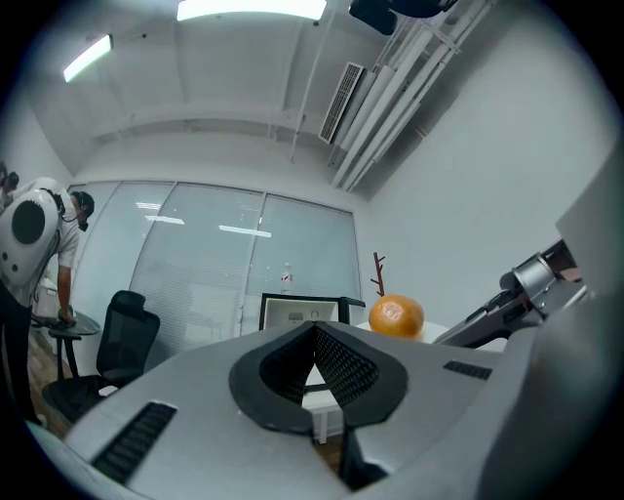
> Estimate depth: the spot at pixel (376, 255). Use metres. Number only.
1.321
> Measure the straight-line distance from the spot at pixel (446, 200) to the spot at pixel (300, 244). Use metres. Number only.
1.297
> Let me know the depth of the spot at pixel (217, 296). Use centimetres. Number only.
101.3
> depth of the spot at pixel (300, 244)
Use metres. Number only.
1.396
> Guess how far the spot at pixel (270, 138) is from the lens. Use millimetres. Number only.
1925
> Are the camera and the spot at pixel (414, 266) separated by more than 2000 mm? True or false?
false
